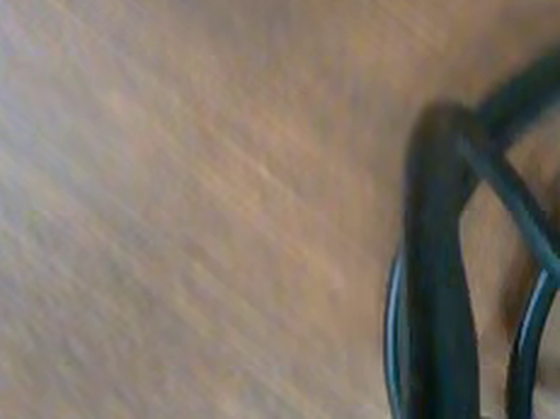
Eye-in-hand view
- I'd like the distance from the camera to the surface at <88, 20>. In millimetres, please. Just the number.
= 182
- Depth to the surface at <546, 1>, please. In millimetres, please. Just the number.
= 157
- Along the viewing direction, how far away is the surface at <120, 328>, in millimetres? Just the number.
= 188
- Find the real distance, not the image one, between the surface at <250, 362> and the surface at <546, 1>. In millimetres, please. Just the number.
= 102
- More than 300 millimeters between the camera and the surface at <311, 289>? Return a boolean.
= false
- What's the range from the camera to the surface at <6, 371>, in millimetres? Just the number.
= 195
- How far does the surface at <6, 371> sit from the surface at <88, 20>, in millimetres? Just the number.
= 81
